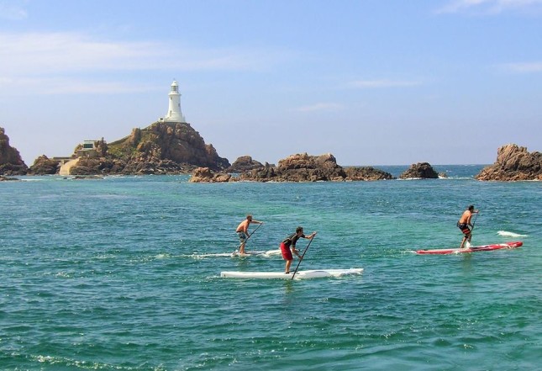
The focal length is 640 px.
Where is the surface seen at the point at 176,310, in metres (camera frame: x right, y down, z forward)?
(-2.77, 3.65, 18.55)

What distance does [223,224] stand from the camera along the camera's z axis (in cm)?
4772

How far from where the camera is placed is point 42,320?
17.6m

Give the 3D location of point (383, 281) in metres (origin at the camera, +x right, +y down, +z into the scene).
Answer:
(4.02, 3.42, 22.73)

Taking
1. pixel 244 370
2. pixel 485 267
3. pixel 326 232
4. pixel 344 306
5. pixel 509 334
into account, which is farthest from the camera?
pixel 326 232

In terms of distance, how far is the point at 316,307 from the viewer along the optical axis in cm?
1883

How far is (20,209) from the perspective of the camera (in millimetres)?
65375

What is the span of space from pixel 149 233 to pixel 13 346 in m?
25.2

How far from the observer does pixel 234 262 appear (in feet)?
92.1

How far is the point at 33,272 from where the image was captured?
25.4 meters

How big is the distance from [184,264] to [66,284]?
5.76 m

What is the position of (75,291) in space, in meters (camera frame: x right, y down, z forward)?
(-6.62, 3.58, 21.52)

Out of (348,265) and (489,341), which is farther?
(348,265)

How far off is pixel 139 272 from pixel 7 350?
10381mm

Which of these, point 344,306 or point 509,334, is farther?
point 344,306

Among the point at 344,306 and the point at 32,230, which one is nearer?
the point at 344,306

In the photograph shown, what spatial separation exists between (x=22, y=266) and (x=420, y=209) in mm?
40592

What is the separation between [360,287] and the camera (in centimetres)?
2164

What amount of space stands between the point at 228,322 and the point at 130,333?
259cm

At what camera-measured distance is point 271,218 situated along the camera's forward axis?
52.8 meters

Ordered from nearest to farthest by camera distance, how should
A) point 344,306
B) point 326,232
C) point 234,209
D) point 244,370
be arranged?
point 244,370, point 344,306, point 326,232, point 234,209

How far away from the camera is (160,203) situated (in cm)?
7444

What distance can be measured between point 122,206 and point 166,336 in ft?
179
